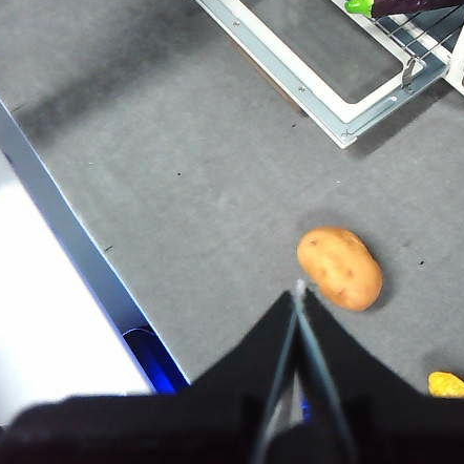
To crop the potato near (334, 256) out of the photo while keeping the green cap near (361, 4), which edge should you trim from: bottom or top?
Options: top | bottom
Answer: bottom
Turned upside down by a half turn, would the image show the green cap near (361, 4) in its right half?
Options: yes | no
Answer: no
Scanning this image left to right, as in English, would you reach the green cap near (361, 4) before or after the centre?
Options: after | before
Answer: after
